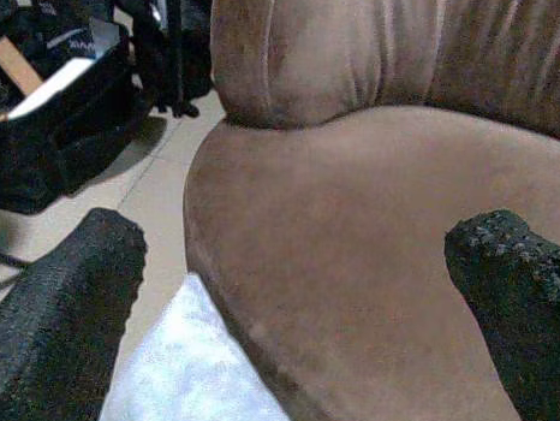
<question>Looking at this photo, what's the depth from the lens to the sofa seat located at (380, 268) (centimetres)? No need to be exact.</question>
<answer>47 cm</answer>
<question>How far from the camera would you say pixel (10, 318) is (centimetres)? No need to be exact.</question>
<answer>6 cm</answer>
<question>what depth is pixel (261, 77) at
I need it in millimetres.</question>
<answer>583 mm</answer>
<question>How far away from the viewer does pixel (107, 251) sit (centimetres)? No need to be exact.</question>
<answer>9 cm</answer>
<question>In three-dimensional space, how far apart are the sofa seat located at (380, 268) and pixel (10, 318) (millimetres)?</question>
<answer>427 mm</answer>
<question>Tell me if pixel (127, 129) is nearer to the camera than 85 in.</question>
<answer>yes</answer>
